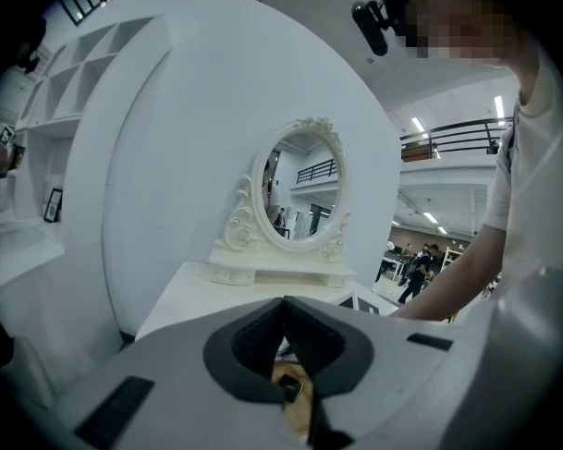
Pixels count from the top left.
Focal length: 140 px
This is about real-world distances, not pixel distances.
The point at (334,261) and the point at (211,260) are 65.7 centimetres apart.
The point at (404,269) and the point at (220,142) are 583.9 centimetres apart.
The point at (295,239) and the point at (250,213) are 26.8 centimetres apart.
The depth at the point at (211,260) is 45.5 centimetres.
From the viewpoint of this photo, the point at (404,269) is 374.1 centimetres away.
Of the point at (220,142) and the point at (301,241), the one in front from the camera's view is the point at (220,142).
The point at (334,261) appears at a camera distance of 78.2 centimetres.
